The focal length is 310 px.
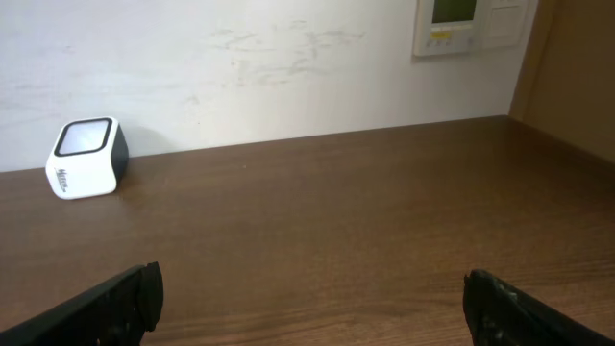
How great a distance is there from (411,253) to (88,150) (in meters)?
0.481

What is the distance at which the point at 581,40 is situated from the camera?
1.741ft

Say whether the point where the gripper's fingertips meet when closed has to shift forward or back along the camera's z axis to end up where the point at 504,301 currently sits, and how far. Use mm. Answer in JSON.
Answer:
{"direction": "back", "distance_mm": 21}

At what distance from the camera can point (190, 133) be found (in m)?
0.596

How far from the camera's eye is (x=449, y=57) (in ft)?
1.983

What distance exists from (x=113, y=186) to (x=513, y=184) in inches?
23.57

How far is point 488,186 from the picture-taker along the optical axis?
0.445m

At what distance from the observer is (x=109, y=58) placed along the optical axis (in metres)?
0.514

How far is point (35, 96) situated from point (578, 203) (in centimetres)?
84.1

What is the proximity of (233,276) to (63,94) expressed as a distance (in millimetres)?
466

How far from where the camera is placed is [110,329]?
74 mm

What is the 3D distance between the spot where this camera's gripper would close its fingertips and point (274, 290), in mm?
227

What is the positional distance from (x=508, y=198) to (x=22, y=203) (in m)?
0.710

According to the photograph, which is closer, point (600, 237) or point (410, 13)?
point (600, 237)

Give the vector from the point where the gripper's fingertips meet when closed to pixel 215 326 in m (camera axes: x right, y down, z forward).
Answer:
(-0.078, 0.101, 0.179)

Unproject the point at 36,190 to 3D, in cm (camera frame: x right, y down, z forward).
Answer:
(-43.7, 3.1, 50.4)

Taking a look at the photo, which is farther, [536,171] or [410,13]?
[410,13]

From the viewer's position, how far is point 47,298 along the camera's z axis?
311 millimetres

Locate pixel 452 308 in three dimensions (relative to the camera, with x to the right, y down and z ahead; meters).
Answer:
(0.132, 0.122, 0.276)

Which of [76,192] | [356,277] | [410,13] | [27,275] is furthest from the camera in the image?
[410,13]

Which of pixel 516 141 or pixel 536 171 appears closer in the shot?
pixel 536 171

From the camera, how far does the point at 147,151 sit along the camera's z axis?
23.63 inches

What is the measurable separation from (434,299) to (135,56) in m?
0.560

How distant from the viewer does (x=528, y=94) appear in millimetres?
645

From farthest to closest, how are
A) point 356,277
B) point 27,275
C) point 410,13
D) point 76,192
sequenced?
point 410,13, point 76,192, point 27,275, point 356,277

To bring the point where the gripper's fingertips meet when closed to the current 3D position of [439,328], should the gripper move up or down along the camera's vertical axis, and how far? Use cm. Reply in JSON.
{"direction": "down", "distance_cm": 9.7}

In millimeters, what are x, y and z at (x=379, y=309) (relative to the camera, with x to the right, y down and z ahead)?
(67, 124, 279)
